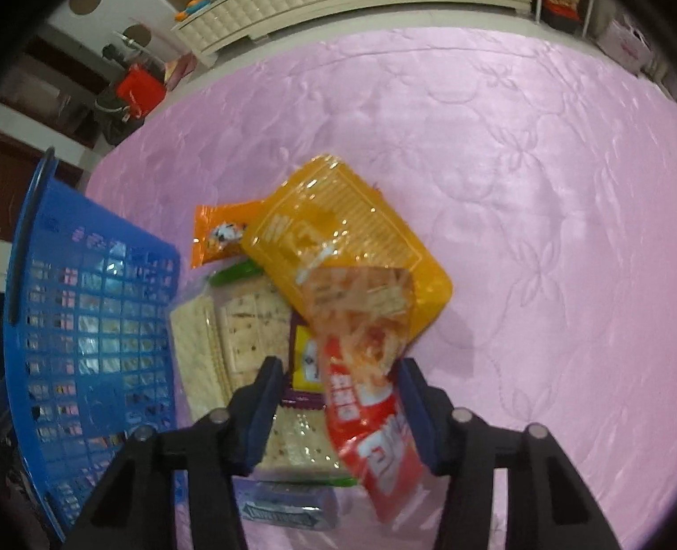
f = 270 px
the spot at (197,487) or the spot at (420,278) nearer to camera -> the spot at (197,487)
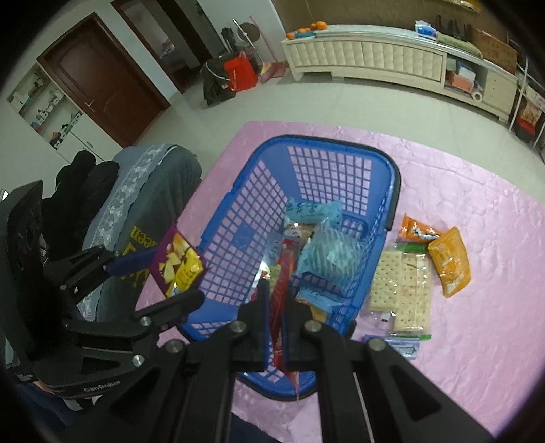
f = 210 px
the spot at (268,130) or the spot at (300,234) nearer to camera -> the spot at (300,234)
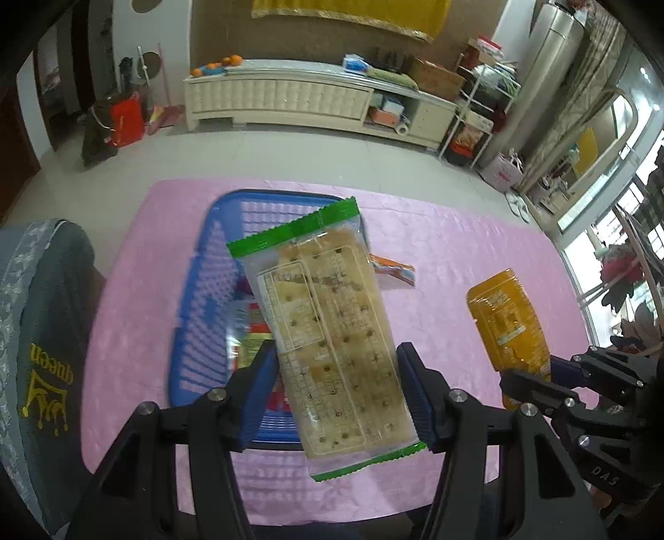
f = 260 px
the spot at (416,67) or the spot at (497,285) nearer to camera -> the spot at (497,285)
